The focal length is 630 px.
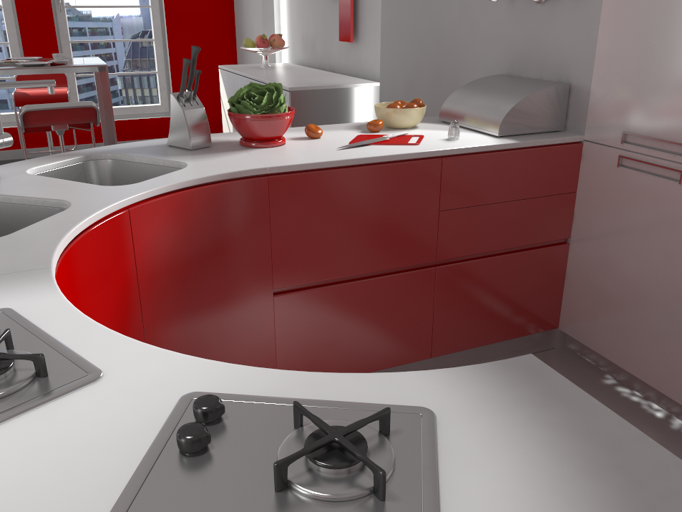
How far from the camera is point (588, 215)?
7.73 ft

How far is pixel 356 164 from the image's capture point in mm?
1983

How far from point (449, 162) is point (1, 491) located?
174cm

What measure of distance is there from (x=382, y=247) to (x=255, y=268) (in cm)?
44

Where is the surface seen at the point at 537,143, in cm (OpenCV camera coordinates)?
(69, -40, 224)

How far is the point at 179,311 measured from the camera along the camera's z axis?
181 cm

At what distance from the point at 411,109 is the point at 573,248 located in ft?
2.69

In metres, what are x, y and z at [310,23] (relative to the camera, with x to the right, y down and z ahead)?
(-0.24, -1.88, 5.10)

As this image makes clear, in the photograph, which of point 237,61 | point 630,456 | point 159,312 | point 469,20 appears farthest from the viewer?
point 237,61

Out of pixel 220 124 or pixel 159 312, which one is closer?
pixel 159 312

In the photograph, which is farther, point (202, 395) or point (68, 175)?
point (68, 175)

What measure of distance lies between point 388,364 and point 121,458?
5.60 ft

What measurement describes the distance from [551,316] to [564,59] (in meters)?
0.99

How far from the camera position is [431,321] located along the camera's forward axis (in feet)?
7.61

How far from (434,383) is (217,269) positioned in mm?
1203

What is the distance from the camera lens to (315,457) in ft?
2.04

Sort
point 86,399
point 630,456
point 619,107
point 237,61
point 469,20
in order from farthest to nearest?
point 237,61
point 469,20
point 619,107
point 86,399
point 630,456

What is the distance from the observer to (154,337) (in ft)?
5.73

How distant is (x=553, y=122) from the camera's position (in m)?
2.35

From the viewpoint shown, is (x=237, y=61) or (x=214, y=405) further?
(x=237, y=61)

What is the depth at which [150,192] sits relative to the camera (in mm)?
1638

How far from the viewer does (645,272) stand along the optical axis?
216 cm

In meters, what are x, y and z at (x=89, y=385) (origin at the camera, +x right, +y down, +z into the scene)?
(-0.31, 0.16, 0.78)
